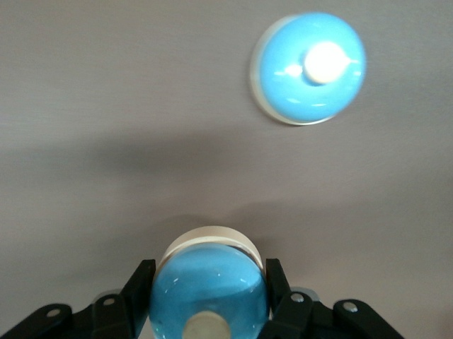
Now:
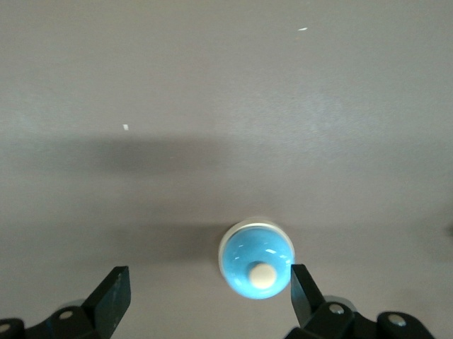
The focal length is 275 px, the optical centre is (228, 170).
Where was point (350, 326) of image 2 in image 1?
on the gripper
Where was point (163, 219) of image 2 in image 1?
[164, 45]
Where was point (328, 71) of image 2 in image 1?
out of view
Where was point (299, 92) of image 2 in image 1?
out of view
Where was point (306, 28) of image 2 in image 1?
out of view
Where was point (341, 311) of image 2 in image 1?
on the gripper
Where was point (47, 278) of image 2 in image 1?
[31, 160]
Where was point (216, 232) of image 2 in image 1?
[241, 51]
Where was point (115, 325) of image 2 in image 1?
on the gripper
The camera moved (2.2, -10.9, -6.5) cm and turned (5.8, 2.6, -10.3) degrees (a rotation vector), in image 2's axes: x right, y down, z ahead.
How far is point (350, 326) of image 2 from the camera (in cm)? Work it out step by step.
Same point in image 1: it moves with the camera, so can't triangulate
Estimated depth: about 9.5 cm
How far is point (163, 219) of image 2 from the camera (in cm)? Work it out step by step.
Same point in image 1: (164, 45)
Lens distortion: small
Without the rotation = (164, 45) rotated by (-5.8, -2.6, 10.3) degrees = (174, 66)
Parallax in y = 66 - 219 = -153 px
Pixels from centre = 66 - 170 = -104 px
Depth = (focal length * move down - pixels from centre * move ahead) / parallax = (275 * (-10.9) - (-104) * (-6.5)) / (-153) = (-2997.5 - 676) / (-153) = -3673.5 / (-153) = 24.0 cm
